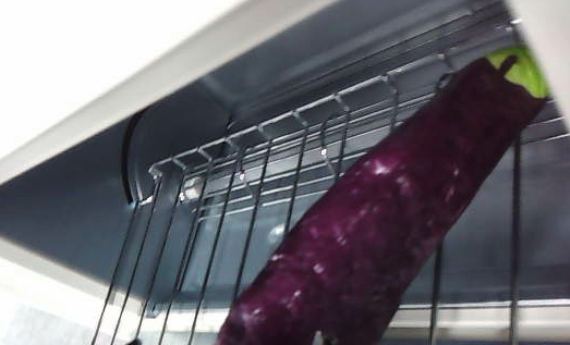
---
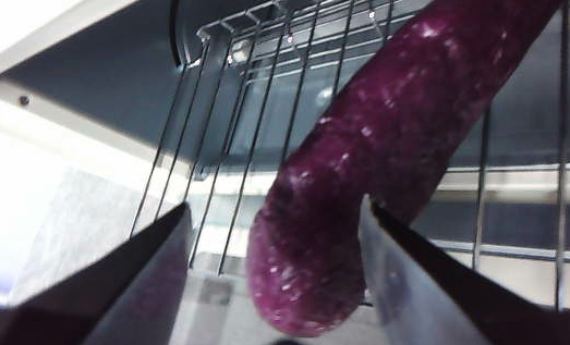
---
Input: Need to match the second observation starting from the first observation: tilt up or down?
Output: down
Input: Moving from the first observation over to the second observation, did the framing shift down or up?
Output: down
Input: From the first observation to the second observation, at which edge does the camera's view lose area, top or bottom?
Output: top
